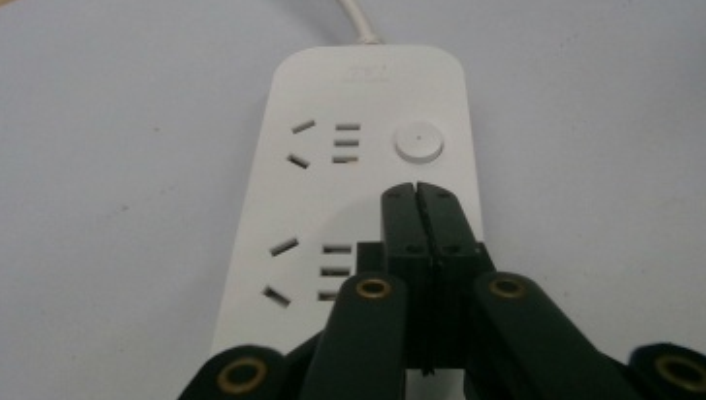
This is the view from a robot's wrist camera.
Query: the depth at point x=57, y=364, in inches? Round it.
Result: about 5 inches
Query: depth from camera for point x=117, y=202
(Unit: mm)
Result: about 165 millimeters
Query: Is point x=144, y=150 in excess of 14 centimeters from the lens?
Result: yes
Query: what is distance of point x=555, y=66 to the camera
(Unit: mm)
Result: about 182 millimeters
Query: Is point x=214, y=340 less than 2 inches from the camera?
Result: no
